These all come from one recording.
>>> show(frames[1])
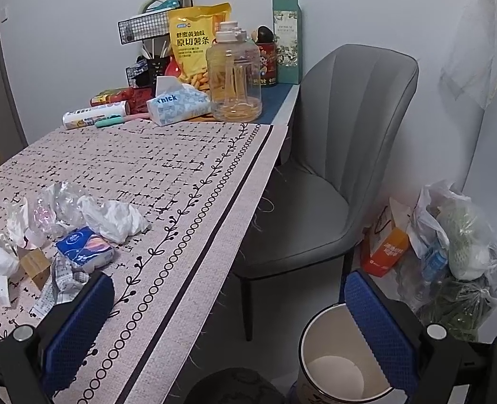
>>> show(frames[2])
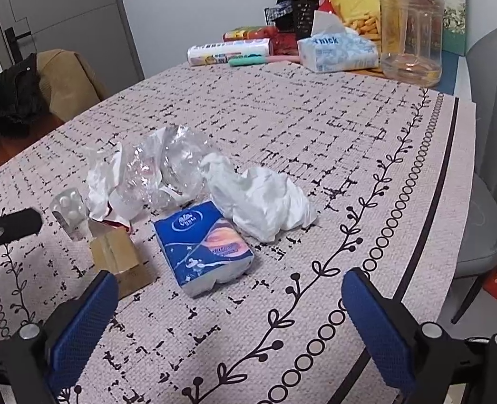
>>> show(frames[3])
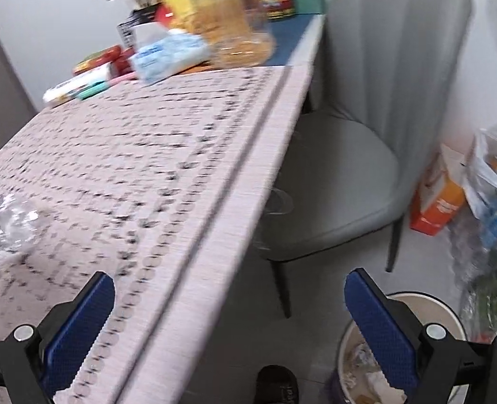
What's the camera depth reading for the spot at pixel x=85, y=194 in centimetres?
The distance from the camera to the spot at pixel x=85, y=194 is 29.8 cm.

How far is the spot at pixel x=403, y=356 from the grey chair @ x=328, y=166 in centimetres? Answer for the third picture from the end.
The spot at pixel x=403, y=356 and the grey chair @ x=328, y=166 sit about 92.7 cm from each other.

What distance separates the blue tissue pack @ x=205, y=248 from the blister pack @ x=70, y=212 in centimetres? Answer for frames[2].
The direct distance between the blue tissue pack @ x=205, y=248 and the blister pack @ x=70, y=212 works out to 15.6 cm.

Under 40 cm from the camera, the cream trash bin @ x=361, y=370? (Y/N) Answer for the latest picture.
N

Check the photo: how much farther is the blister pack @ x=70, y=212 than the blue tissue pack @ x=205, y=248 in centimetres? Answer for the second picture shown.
The blister pack @ x=70, y=212 is more remote from the camera than the blue tissue pack @ x=205, y=248 by 5.6 cm.

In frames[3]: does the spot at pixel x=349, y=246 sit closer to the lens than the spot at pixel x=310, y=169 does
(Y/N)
N

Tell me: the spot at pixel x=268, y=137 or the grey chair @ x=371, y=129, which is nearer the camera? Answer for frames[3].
Out of the spot at pixel x=268, y=137 and the grey chair @ x=371, y=129, closest to the camera is the spot at pixel x=268, y=137.

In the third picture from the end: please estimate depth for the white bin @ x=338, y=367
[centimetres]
Along the camera's viewing axis, the white bin @ x=338, y=367 is 67.7 cm out.

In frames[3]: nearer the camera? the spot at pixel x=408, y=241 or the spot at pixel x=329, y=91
Out of the spot at pixel x=408, y=241 and the spot at pixel x=329, y=91, closest to the camera is the spot at pixel x=329, y=91.

